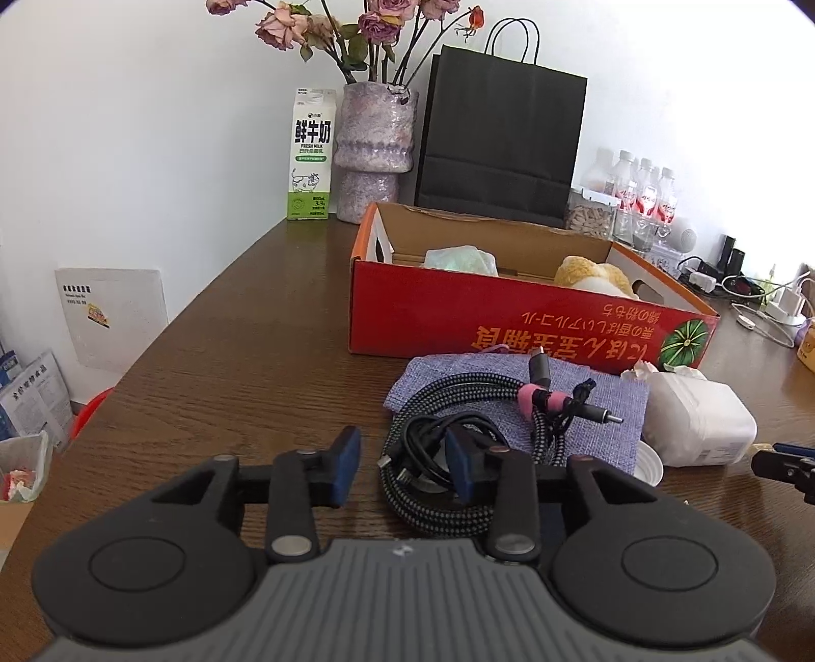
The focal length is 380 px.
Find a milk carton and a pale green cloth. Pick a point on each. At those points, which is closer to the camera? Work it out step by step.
Milk carton: pixel (311, 159), depth ≈ 56.7 cm
Pale green cloth: pixel (461, 260), depth ≈ 26.7 cm
Comparison: 26.7 < 56.7
Answer: pale green cloth
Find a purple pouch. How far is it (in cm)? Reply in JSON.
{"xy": [608, 441], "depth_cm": 16.2}
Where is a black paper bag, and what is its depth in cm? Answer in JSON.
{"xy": [498, 138], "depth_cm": 54.3}
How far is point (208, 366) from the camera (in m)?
0.240
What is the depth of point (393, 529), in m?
0.156
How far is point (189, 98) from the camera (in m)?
0.567
